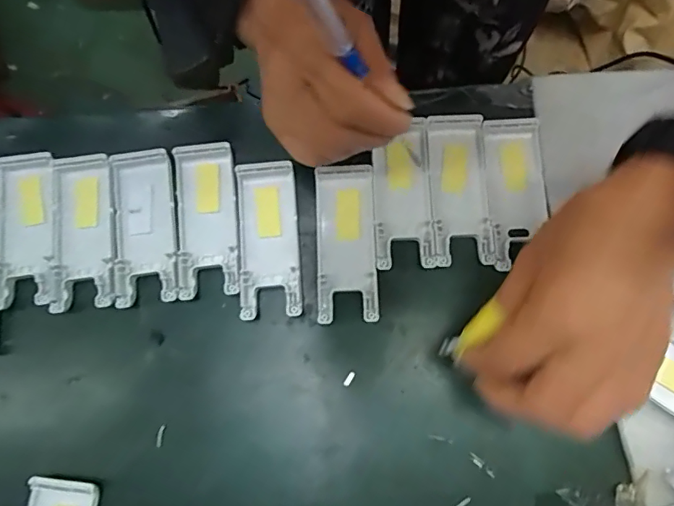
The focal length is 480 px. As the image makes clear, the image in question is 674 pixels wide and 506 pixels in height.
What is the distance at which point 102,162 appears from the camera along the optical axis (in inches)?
13.30

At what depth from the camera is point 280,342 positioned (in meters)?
0.315

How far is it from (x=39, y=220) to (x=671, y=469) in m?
0.432

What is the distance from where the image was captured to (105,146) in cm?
34.3

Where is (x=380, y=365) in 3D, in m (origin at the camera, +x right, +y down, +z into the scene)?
(0.029, 0.073, 0.311)

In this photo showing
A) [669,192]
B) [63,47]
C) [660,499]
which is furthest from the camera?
[63,47]

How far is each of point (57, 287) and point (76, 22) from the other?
1285 mm

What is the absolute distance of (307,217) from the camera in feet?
1.081

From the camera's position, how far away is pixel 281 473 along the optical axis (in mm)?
296

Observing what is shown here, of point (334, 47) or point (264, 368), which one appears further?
point (264, 368)

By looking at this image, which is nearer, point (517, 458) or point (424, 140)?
point (517, 458)

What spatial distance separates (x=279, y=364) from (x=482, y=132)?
20.9 cm

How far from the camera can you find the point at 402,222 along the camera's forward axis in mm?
324

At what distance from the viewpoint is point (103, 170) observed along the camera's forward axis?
0.338 m

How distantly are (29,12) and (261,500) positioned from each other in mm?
1430

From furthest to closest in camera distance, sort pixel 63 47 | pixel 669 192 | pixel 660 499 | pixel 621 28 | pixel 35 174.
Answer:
pixel 63 47, pixel 621 28, pixel 35 174, pixel 660 499, pixel 669 192

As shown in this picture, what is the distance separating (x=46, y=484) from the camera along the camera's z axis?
29.3 centimetres

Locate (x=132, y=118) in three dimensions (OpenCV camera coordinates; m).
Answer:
(-0.149, -0.098, 0.359)

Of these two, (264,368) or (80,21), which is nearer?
(264,368)

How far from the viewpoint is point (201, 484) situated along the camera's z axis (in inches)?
11.76

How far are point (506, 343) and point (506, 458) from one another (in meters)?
0.108

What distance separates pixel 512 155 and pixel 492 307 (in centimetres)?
12.9

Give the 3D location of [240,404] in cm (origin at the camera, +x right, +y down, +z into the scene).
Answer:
(-6.1, 9.6, 30.8)
